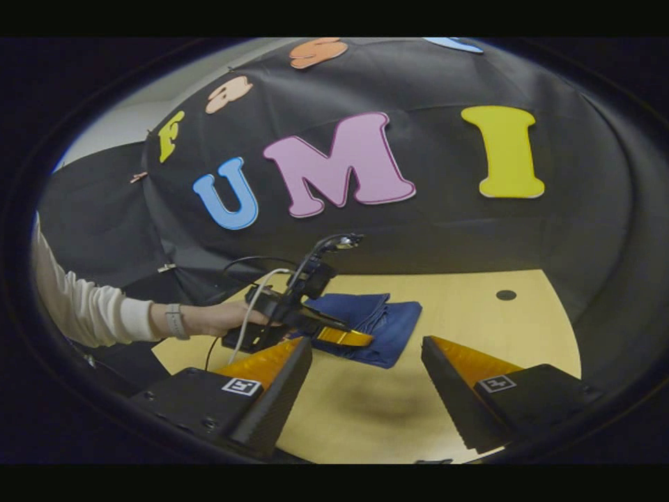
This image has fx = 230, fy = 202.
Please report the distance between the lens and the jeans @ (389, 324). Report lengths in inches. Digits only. 16.8
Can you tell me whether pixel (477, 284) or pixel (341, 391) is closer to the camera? pixel (341, 391)
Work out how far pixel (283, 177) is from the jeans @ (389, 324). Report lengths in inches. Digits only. 22.1
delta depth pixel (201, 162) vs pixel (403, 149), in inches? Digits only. 8.0
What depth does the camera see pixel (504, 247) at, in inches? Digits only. 19.2
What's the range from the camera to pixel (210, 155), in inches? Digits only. 26.3
